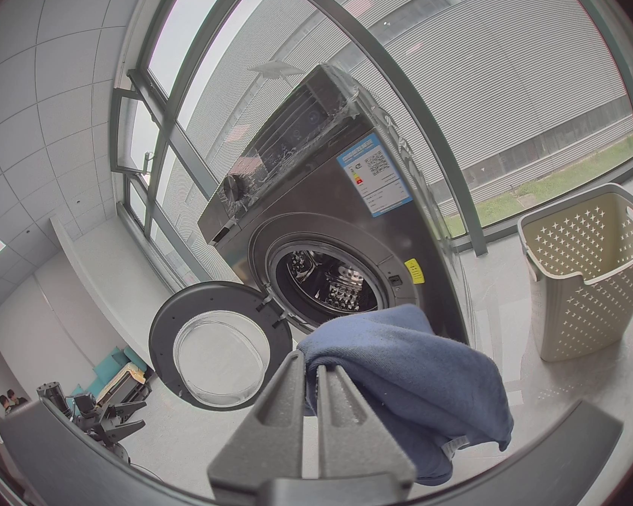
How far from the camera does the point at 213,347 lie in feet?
1.653

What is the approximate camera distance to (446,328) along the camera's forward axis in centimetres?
35.8

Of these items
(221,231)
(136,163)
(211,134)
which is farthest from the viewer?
(136,163)

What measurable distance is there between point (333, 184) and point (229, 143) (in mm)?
1357

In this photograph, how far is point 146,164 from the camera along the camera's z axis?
170.6cm

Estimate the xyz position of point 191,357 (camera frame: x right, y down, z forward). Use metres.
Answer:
(-0.370, 0.316, 0.477)

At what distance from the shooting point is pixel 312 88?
8.81 inches

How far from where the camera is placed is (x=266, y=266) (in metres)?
0.531

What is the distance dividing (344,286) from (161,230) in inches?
116.20

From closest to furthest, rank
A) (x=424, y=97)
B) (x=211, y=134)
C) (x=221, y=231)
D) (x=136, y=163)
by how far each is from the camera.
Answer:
1. (x=221, y=231)
2. (x=424, y=97)
3. (x=211, y=134)
4. (x=136, y=163)

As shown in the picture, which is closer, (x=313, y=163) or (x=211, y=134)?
(x=313, y=163)

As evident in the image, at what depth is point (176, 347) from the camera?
460 millimetres

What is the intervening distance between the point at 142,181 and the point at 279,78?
8.971 ft

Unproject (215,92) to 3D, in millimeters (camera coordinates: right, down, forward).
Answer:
(-712, -1152, 1035)

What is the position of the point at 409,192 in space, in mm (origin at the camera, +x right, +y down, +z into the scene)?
(132, -85, 256)

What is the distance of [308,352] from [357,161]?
0.256m

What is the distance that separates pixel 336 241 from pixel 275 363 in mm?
470

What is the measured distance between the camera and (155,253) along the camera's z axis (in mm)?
3101

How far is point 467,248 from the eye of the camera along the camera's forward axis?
89.3 centimetres

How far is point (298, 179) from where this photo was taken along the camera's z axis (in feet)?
1.042

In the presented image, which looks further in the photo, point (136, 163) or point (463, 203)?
point (136, 163)

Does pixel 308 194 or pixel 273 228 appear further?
pixel 273 228

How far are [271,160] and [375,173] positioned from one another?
17.8cm
